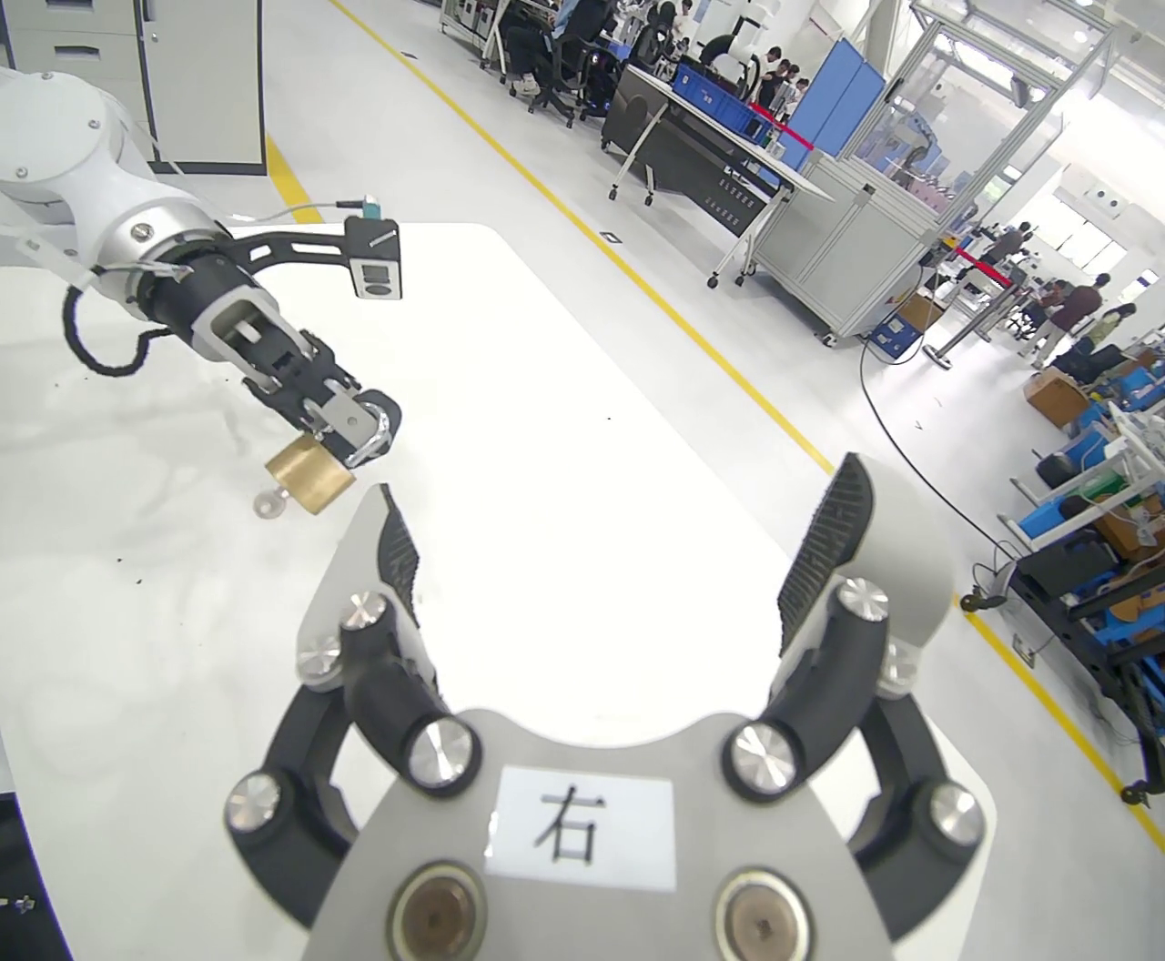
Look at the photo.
Any idea how wide the gold lock at 301,469 is in inches? Number only.
=> 1.7
